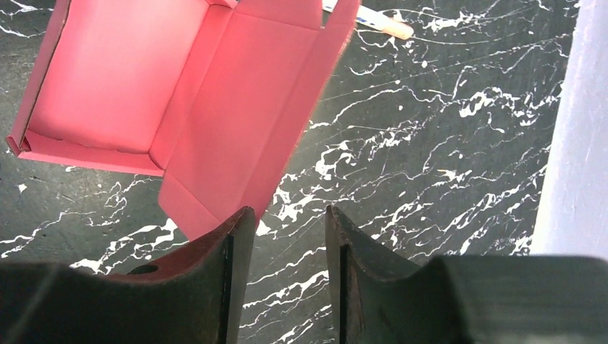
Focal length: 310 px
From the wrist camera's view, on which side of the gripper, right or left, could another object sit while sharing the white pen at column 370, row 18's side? right
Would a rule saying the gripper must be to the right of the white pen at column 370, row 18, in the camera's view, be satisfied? no
